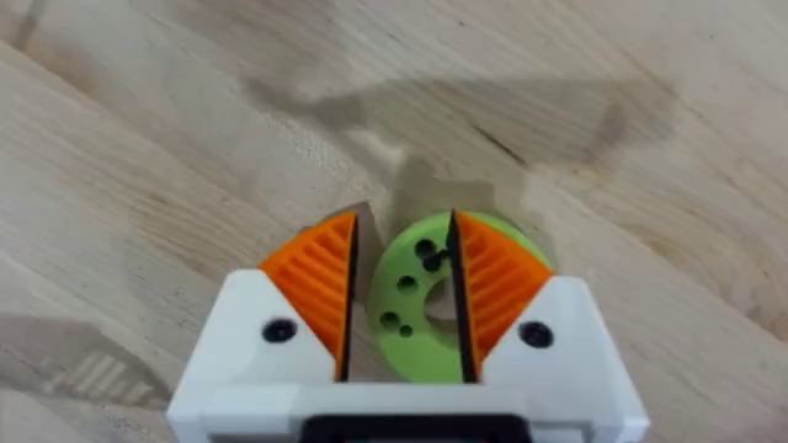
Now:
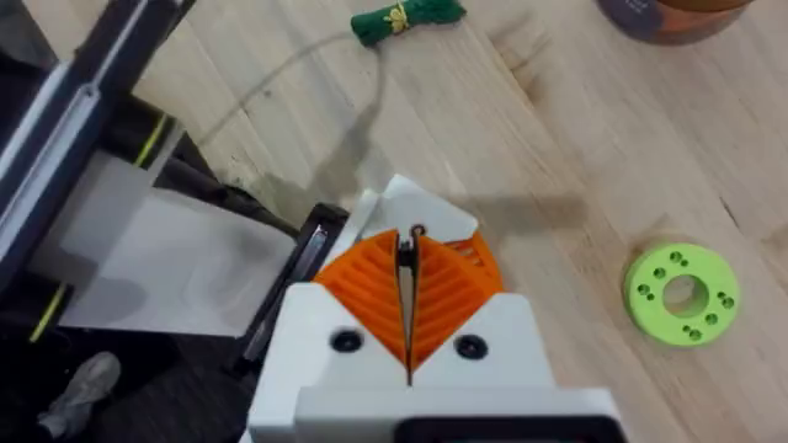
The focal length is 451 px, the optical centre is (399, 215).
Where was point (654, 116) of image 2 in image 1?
[296, 28]
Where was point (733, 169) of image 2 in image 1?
[468, 66]
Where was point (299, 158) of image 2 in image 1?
out of view
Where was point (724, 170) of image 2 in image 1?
[454, 74]
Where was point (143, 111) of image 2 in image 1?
moved
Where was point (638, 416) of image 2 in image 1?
out of view
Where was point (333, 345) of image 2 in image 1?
on the gripper
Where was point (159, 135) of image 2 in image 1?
moved
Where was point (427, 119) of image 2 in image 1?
out of view
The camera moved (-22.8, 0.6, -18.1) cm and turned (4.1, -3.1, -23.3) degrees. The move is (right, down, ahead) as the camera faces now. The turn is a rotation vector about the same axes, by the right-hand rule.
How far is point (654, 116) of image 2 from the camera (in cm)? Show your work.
In image 1: (296, 28)
Lens distortion: small
Without the rotation = (296, 28) rotated by (-4.1, 3.1, 23.3) degrees = (396, 46)
Parallax in x = 396 - 654 = -258 px
Pixels from centre = 396 - 399 = -3 px
Depth = (focal length × move right - pixels from centre × move ahead) / parallax = (451 × (-22.8) - (-3) × (-18.1)) / (-258) = (-10282.8 - 54.3) / (-258) = -10337.1 / (-258) = 40.1 cm
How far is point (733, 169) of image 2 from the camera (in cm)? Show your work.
In image 1: (468, 66)
Lens distortion: small
Without the rotation = (468, 66) rotated by (-4.1, 3.1, 23.3) degrees = (538, 142)
Parallax in x = 538 - 733 = -195 px
Pixels from centre = 538 - 399 = 139 px
Depth = (focal length × move right - pixels from centre × move ahead) / parallax = (451 × (-22.8) - 139 × (-18.1)) / (-195) = (-10282.8 - (-2515.9)) / (-195) = -7766.9 / (-195) = 39.8 cm
